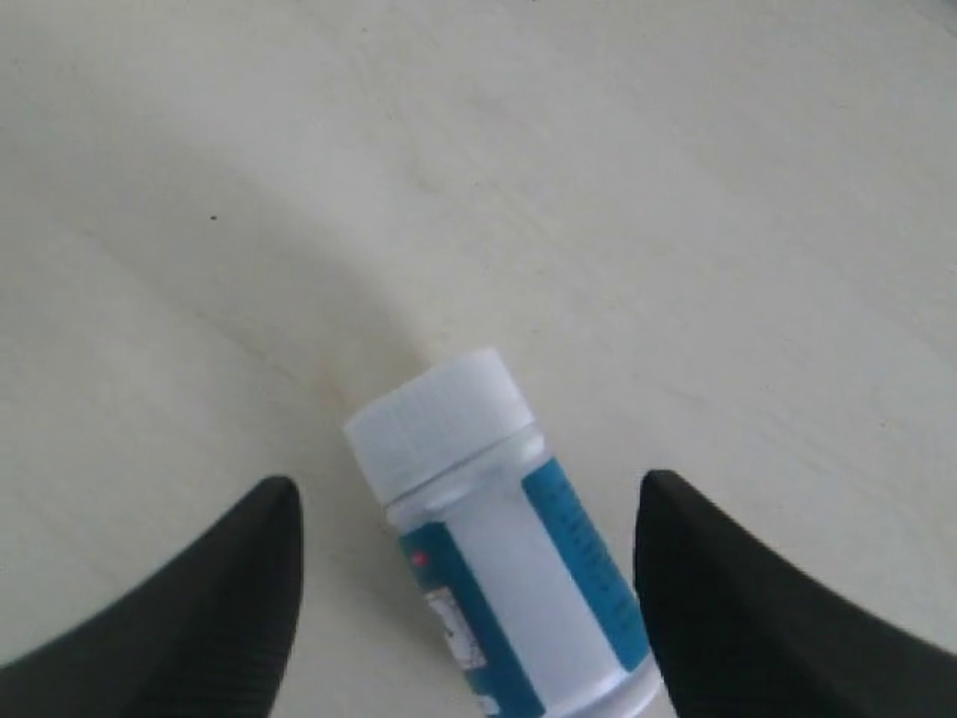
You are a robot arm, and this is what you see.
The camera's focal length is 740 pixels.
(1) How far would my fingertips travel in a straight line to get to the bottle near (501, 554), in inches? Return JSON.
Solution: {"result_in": 0.4}
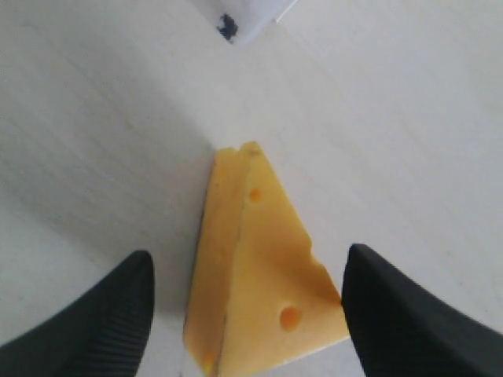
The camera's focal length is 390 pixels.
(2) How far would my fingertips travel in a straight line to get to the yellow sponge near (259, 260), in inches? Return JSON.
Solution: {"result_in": 0.5}
